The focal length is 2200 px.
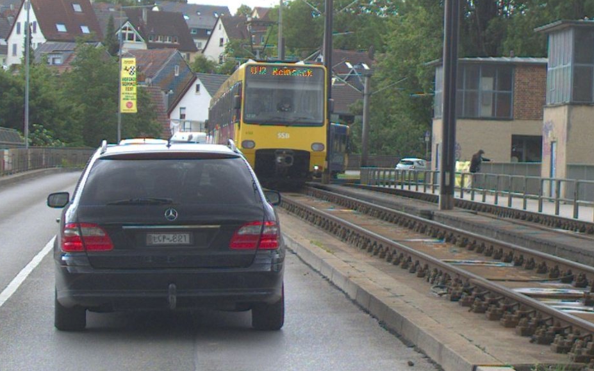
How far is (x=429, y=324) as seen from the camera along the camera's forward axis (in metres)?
16.2

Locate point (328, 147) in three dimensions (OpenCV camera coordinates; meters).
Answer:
(0.90, -1.06, 62.39)

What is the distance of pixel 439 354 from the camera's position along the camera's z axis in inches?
596

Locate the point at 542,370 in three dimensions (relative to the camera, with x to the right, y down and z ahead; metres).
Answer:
(1.46, 1.09, 13.14)

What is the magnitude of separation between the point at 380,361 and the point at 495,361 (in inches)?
64.9

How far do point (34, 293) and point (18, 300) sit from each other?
0.87 meters

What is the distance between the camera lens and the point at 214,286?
15650mm

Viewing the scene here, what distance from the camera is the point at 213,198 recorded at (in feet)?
52.1

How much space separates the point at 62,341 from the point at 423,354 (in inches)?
107

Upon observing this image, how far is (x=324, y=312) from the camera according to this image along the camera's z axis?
62.9ft

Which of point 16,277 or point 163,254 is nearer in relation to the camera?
point 163,254

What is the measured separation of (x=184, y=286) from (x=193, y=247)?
29 cm

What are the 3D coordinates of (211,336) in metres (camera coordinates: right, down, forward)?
(-0.65, 1.14, 16.70)

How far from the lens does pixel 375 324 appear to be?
1780 cm

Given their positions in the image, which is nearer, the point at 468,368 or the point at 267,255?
the point at 468,368

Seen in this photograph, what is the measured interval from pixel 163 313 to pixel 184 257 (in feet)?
1.51

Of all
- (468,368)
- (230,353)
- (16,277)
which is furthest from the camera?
(16,277)

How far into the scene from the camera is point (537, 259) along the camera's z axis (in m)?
26.1

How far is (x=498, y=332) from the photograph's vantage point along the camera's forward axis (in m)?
15.3

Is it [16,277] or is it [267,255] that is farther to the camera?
[16,277]

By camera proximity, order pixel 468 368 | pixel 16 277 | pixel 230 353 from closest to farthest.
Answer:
pixel 468 368 < pixel 230 353 < pixel 16 277

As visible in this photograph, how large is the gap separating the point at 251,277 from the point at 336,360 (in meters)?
1.17

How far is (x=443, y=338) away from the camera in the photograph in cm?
1499
